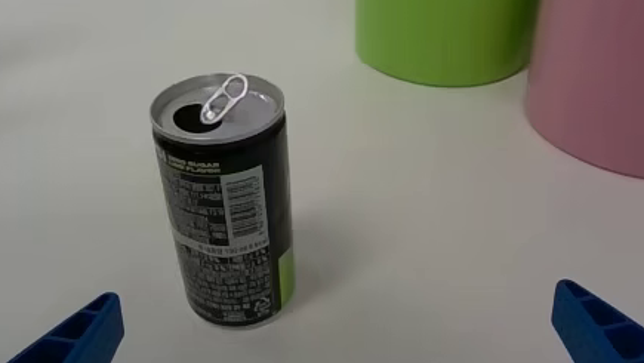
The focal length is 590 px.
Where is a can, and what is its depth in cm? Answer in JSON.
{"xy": [228, 199], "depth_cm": 21.7}
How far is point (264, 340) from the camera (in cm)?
25.7
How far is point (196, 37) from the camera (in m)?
0.53
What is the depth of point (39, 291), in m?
0.28
